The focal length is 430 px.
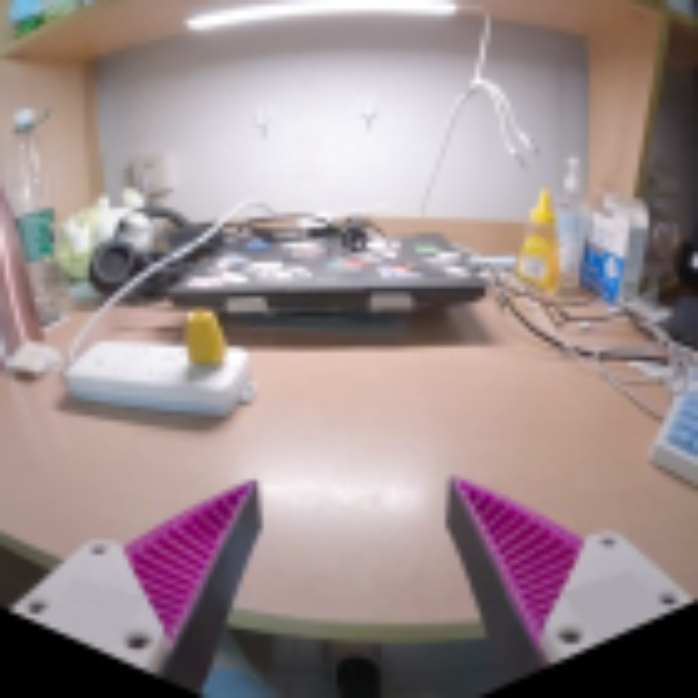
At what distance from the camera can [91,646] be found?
0.06 m

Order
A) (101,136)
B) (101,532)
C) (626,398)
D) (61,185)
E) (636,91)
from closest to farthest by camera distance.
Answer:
(101,532), (626,398), (636,91), (61,185), (101,136)

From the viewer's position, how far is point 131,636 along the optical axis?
0.06 metres

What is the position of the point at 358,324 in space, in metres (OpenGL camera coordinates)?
(0.012, 0.029, -0.510)

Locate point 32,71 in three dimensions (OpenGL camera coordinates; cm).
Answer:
(-54.2, 46.0, -45.9)

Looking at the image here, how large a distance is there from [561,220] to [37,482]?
71.6 centimetres

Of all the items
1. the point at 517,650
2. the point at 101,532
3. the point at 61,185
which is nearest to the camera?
the point at 517,650

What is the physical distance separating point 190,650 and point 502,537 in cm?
9.0

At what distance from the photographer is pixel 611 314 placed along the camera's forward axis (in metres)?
0.48

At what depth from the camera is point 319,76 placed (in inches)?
29.02

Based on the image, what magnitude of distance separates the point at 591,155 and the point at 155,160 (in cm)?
87.1

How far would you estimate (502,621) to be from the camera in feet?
0.28

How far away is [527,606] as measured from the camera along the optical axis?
0.08 m

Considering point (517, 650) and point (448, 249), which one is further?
point (448, 249)

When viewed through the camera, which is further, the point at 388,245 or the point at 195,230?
the point at 195,230

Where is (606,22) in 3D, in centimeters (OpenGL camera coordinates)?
(40.6, 49.4, -42.3)

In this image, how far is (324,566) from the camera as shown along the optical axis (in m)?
0.22

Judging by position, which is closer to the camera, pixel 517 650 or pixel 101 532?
pixel 517 650

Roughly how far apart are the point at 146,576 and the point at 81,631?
1.17 inches

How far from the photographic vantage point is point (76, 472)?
27.4cm

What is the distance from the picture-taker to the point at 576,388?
1.223 ft

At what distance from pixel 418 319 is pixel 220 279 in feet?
0.79

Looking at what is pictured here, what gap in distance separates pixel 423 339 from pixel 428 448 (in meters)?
0.18
